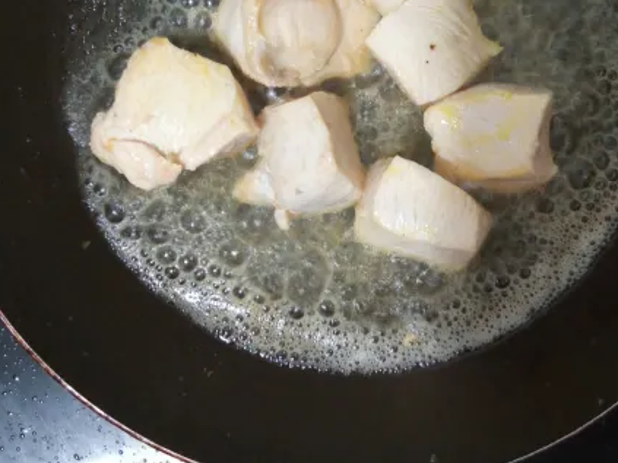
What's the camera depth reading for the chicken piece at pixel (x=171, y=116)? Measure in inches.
15.6
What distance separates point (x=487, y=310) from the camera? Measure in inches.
16.2
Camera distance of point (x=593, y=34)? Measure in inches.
16.5
